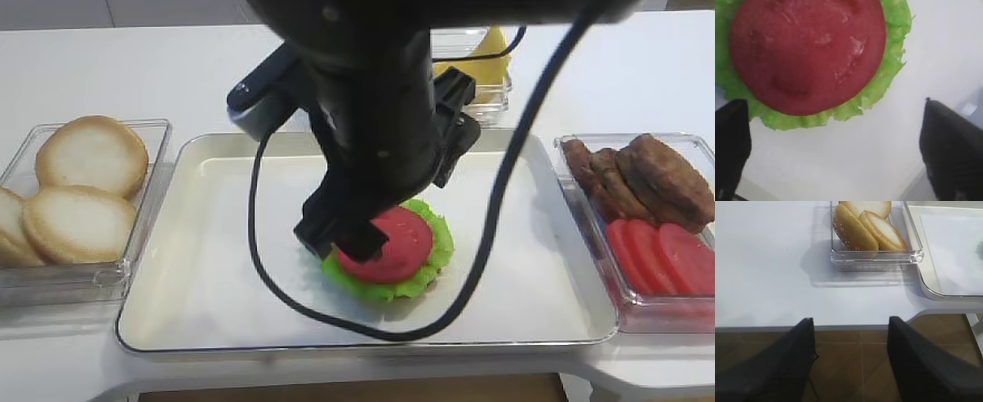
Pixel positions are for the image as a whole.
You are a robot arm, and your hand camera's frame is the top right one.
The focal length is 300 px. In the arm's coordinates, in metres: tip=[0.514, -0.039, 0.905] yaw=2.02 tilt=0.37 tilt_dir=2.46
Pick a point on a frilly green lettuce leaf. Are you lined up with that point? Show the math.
Frilly green lettuce leaf: at (718, 45)
Spot straight below the gripper: (810, 90)
Error right in the picture ≈ -0.045 m
Error up in the picture ≈ 0.025 m
Picture right, in the arm's axes = (cos(yaw), sin(yaw)) = (cos(2.02), sin(2.02)) = (-0.434, 0.901)
Picture up, in the arm's axes = (-sin(yaw), cos(yaw)) = (-0.901, -0.434)
Move = error right * picture right + error up * picture up = -0.045 * (-0.434, 0.901) + 0.025 * (-0.901, -0.434) = (-0.003, -0.051) m
Goal = tip + move = (0.514, -0.039) + (-0.003, -0.051) = (0.511, -0.090) m
Length of the move = sqrt((-0.003)^2 + (-0.051)^2) = 0.051 m
Lined up (within 0.02 m)? 0.051 >= 0.02, so no
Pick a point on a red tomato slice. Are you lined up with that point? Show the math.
Red tomato slice: at (808, 35)
Spot straight below the gripper: (810, 90)
Error right in the picture ≈ 0.000 m
Error up in the picture ≈ 0.029 m
Picture right, in the arm's axes = (cos(yaw), sin(yaw)) = (cos(2.02), sin(2.02)) = (-0.434, 0.901)
Picture up, in the arm's axes = (-sin(yaw), cos(yaw)) = (-0.901, -0.434)
Move = error right * picture right + error up * picture up = 0.000 * (-0.434, 0.901) + 0.029 * (-0.901, -0.434) = (-0.026, -0.013) m
Goal = tip + move = (0.514, -0.039) + (-0.026, -0.013) = (0.488, -0.052) m
Length of the move = sqrt((-0.026)^2 + (-0.013)^2) = 0.029 m
Lined up (within 0.02 m)? 0.029 >= 0.02, so no
